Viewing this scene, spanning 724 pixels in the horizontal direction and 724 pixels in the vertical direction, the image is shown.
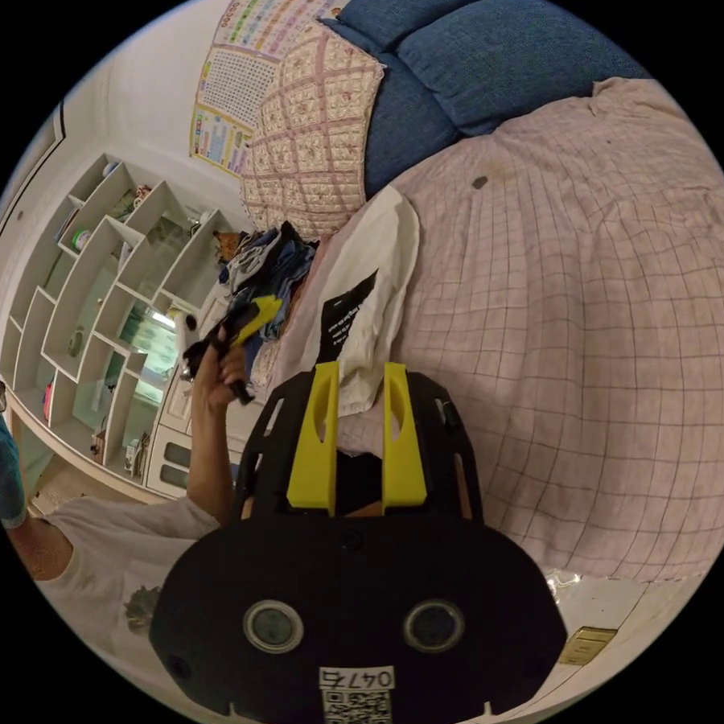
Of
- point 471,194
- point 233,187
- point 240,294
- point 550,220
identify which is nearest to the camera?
point 550,220

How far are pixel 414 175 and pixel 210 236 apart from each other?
213.7 centimetres

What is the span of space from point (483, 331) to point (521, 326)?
43mm

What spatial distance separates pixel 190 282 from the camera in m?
1.987

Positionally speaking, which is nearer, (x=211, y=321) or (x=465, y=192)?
(x=465, y=192)

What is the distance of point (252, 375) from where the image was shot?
4.245ft

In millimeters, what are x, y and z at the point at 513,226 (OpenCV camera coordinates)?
(199, -183, 231)

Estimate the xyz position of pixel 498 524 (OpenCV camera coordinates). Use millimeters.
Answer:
(102, 122, 125)

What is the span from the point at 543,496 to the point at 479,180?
19.93 inches

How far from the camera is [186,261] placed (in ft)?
5.215

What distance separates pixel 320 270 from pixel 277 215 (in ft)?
1.794

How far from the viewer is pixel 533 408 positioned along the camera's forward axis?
147 millimetres

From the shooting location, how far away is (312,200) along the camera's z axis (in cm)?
86.6

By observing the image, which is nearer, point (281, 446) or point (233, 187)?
point (281, 446)

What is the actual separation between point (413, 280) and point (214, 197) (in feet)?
7.291

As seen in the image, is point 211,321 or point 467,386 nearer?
point 467,386

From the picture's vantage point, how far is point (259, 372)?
1.159m

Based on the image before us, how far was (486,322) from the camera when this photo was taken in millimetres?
219

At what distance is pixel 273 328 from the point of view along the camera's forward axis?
1100mm

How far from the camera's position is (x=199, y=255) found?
183.0cm

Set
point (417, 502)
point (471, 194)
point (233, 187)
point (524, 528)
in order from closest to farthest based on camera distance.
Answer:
point (417, 502), point (524, 528), point (471, 194), point (233, 187)

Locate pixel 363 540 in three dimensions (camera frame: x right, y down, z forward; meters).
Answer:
(0.000, 0.042, 0.044)

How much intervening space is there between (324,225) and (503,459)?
1.152 m
